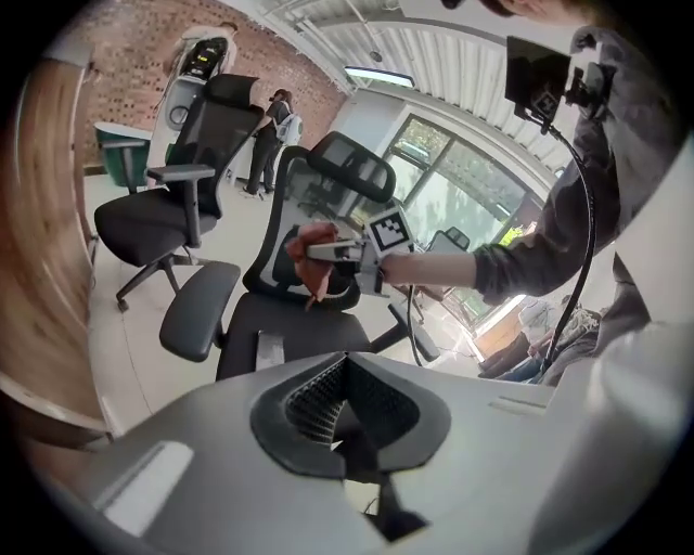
Measured from the camera, the closer of the point at (423,267) and the point at (203,248) is the point at (423,267).
Straight-line distance, the point at (459,170) to the point at (423,267): 3160 millimeters.
From where the picture was taken, the point at (229,183) is about 2002 millimeters away.
Between the point at (407,327) and the point at (470,183), the one lying at greater depth is the point at (470,183).
From where the picture was taken, the point at (239,150) is about 542 millimeters away.
The point at (459,170) lies at roughly 2177 millimeters from the camera.
Taking depth into account, the point at (239,150) and the point at (407,327) are 987 millimeters apart.
